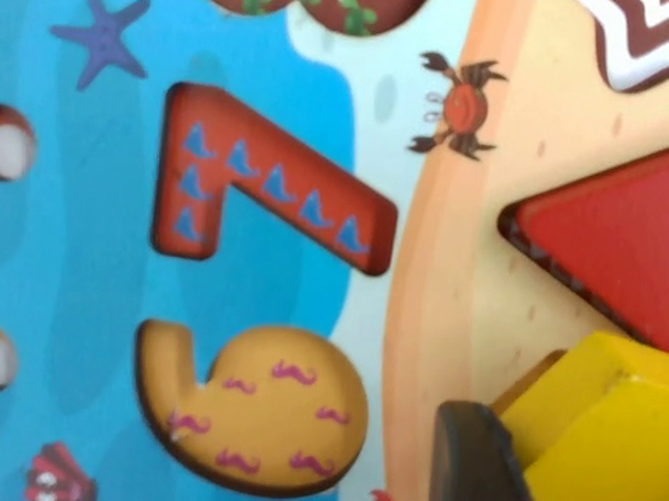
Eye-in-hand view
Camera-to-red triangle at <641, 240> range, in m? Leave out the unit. 0.119
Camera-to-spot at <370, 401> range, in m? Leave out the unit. 0.132
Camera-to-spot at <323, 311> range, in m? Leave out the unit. 0.130
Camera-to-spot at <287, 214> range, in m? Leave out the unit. 0.128
